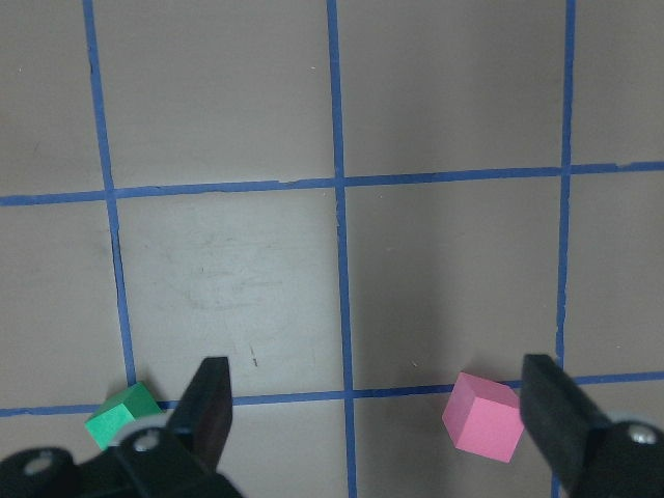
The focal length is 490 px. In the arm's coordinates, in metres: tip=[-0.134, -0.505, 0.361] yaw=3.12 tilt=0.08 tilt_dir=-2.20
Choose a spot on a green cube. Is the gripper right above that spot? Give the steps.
Green cube: pixel (132, 404)
Going straight down, the gripper lands at: (343, 237)
Error right in the image ≈ -0.220 m
Error up in the image ≈ -0.166 m
Image right, in the arm's axes = (cos(yaw), sin(yaw)) = (cos(3.12), sin(3.12)) = (-1.000, 0.022)
Image up, in the arm's axes = (-sin(yaw), cos(yaw)) = (-0.022, -1.000)
Move = error right × image right + error up × image up = -0.220 × (-1.000, 0.022) + (-0.166) × (-0.022, -1.000) = (0.224, 0.161) m
Goal = tip + move = (-0.134, -0.505) + (0.224, 0.161) = (0.090, -0.344) m
Length of the move = √(0.224² + 0.161²) = 0.276 m
Lined up (within 0.02 m)? 0.276 ≥ 0.02, so no
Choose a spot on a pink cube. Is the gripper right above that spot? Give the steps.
Pink cube: pixel (482, 422)
Going straight down, the gripper lands at: (343, 237)
Error right in the image ≈ 0.137 m
Error up in the image ≈ -0.184 m
Image right, in the arm's axes = (cos(yaw), sin(yaw)) = (cos(3.12), sin(3.12)) = (-1.000, 0.022)
Image up, in the arm's axes = (-sin(yaw), cos(yaw)) = (-0.022, -1.000)
Move = error right × image right + error up × image up = 0.137 × (-1.000, 0.022) + (-0.184) × (-0.022, -1.000) = (-0.133, 0.187) m
Goal = tip + move = (-0.134, -0.505) + (-0.133, 0.187) = (-0.267, -0.318) m
Length of the move = √((-0.133)² + 0.187²) = 0.229 m
Lined up (within 0.02 m)? 0.229 ≥ 0.02, so no
